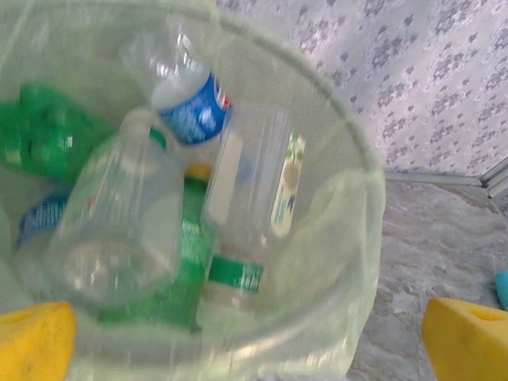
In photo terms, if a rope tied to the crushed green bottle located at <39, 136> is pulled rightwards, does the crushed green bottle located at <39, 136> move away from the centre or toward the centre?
Toward the centre.

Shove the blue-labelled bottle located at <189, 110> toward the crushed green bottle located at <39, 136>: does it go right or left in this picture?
Left.

